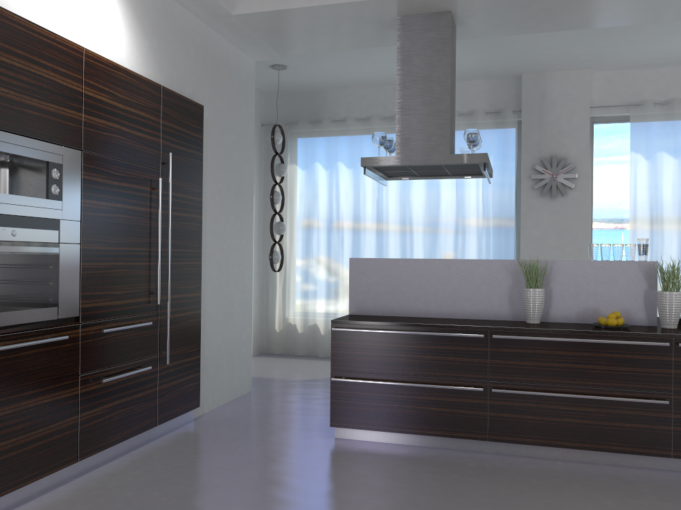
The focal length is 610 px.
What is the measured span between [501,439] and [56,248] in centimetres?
297

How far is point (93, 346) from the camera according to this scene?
3.66 meters

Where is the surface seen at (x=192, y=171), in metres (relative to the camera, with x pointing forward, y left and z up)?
(4.73, 1.14, 0.64)

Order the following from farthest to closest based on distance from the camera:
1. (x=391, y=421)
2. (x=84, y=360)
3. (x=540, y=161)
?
1. (x=540, y=161)
2. (x=391, y=421)
3. (x=84, y=360)

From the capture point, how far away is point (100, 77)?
3.69 m

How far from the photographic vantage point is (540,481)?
3592 millimetres

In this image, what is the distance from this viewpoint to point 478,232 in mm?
7405

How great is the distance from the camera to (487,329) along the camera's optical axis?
161 inches

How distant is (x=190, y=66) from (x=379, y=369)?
2746mm

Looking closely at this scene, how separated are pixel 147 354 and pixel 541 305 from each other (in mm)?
2730

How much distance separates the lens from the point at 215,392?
5.26m

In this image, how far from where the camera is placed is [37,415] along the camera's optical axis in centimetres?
324

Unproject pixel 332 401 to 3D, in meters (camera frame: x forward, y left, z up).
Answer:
(4.37, 0.05, -1.04)

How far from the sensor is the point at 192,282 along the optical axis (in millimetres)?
4758

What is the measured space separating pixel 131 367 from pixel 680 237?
591cm

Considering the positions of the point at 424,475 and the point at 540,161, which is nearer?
the point at 424,475

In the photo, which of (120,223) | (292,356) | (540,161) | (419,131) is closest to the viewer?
(120,223)

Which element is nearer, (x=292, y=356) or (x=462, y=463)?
(x=462, y=463)

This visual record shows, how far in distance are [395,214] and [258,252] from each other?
191 centimetres

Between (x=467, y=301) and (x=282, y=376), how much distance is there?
280 cm

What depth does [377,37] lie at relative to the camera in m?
5.27

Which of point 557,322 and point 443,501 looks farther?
point 557,322

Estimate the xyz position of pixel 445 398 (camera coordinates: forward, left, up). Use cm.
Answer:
(415, -71, -97)
